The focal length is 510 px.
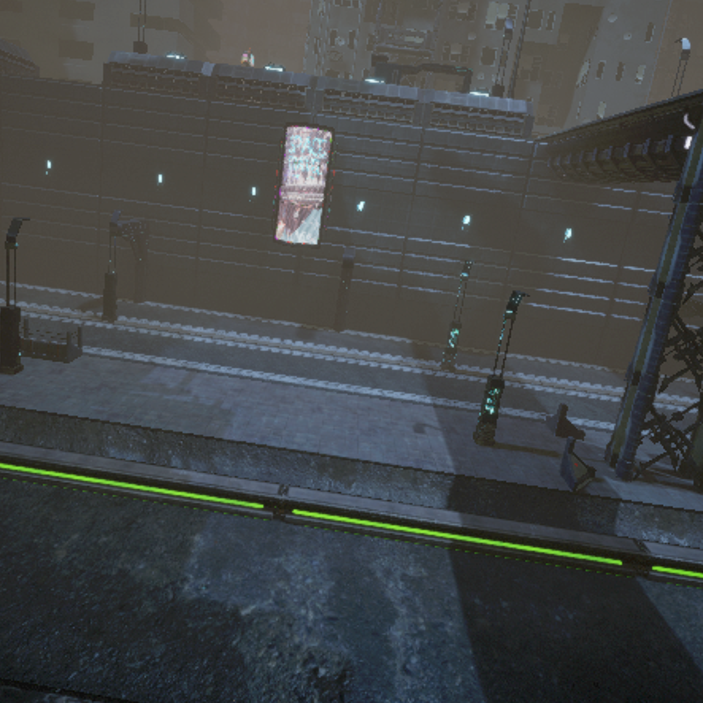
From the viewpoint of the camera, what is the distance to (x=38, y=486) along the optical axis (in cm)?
1444

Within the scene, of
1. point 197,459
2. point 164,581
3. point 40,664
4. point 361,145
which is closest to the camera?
point 40,664

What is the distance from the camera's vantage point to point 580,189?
1085 inches

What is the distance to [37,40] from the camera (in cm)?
3767

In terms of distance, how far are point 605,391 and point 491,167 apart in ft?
42.6

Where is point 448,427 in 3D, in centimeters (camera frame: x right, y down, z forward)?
(356, 271, 1963)

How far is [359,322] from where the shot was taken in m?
30.3

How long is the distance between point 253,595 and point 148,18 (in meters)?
43.6

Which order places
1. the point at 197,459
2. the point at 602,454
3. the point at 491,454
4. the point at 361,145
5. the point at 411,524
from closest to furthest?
the point at 411,524, the point at 197,459, the point at 491,454, the point at 602,454, the point at 361,145

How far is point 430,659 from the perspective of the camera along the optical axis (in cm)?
1147

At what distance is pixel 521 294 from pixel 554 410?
28.5 feet

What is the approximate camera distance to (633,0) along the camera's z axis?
3664cm

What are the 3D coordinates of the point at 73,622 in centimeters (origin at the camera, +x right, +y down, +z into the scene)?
(-568, 544, 1075)

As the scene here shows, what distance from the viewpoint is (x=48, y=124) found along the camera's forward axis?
26712 millimetres

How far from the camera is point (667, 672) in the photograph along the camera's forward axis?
12.3m

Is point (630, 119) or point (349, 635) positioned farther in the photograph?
point (630, 119)

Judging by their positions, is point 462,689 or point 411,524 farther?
point 411,524

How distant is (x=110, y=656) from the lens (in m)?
10.2

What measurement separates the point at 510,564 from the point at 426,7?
3789 centimetres

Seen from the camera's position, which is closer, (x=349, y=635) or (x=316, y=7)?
(x=349, y=635)

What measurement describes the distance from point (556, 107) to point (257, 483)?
142ft

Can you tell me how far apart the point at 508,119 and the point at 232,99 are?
15221mm

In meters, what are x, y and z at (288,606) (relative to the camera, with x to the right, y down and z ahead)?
(-1.46, 5.63, 12.07)
